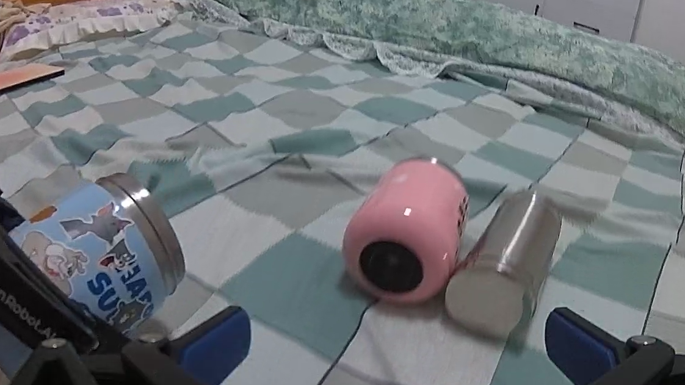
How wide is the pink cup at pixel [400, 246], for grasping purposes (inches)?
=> About 3.0 in.
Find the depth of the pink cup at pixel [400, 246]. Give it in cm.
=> About 30.0 cm.
